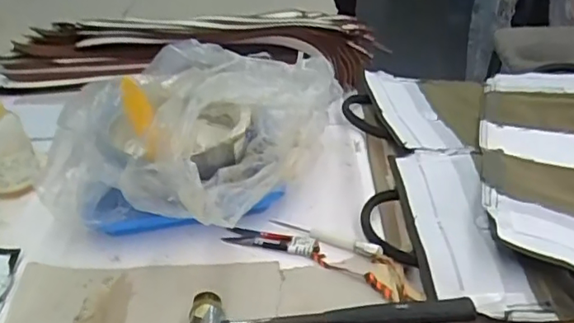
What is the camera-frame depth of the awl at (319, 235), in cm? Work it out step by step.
Edges: (269, 221), (383, 250)
Actual size across the view: about 12.0 cm
Size in pixels = sqrt((383 - 269)^2 + (250 - 221)^2) = 118 px
Focal length: about 580 px
Distance = focal length * actual size / size in pixels = 580 * 12.0 / 118 = 59.0 cm
